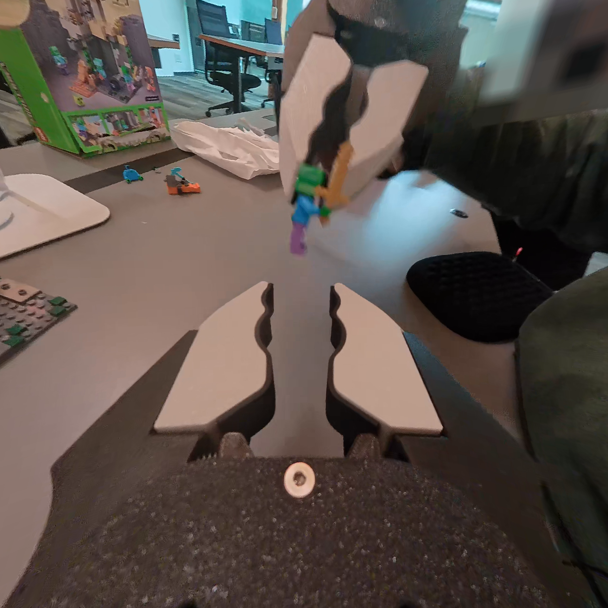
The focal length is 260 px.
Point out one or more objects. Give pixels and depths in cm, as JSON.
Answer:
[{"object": "grey tabletop", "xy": [197, 256], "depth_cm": 28.6}, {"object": "green printed cardboard box", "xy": [85, 79], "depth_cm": 37.6}]

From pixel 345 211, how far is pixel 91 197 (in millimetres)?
359

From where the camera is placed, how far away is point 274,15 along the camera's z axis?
3.998 meters

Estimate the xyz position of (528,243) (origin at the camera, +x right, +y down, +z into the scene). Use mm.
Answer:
(679, -181, 770)

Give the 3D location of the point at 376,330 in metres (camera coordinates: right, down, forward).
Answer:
(0.027, 0.010, 0.094)

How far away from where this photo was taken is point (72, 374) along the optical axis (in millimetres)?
178

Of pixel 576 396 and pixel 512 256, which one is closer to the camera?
pixel 576 396

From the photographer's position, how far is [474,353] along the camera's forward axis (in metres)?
0.249

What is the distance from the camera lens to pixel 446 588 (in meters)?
0.038

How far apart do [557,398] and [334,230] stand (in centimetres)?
29.3

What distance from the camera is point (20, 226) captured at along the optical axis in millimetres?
268

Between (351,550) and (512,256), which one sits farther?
(512,256)

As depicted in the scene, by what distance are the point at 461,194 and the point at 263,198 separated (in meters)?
0.453

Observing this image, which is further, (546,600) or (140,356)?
(140,356)

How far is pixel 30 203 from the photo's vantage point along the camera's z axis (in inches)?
11.74

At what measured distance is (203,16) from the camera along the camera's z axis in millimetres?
2689

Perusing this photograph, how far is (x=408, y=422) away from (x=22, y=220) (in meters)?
0.411

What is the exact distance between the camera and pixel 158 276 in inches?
10.07
